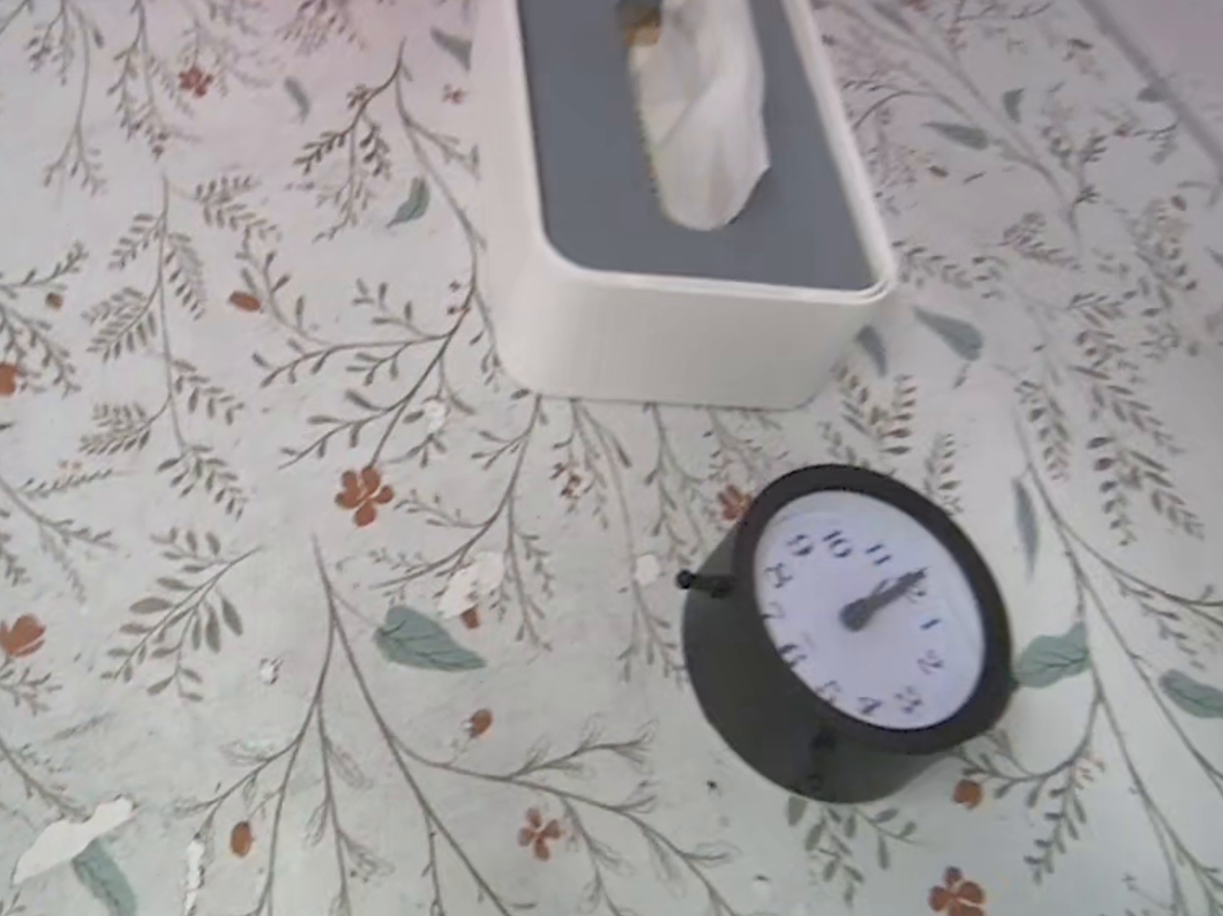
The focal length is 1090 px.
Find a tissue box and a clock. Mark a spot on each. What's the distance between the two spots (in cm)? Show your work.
Tissue box: at (638, 310), depth ≈ 34.2 cm
Clock: at (844, 602), depth ≈ 32.3 cm
Gap in the image plane ≈ 10.2 cm
Depth gap = 34.2 - 32.3 = 1.9 cm
Distance = sqrt(gap in the image plane^2 + depth gap^2) = sqrt(10.2^2 + 1.9^2) = 10.4 cm
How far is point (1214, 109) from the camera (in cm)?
57.2
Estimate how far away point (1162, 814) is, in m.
0.343
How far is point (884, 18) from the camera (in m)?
0.541
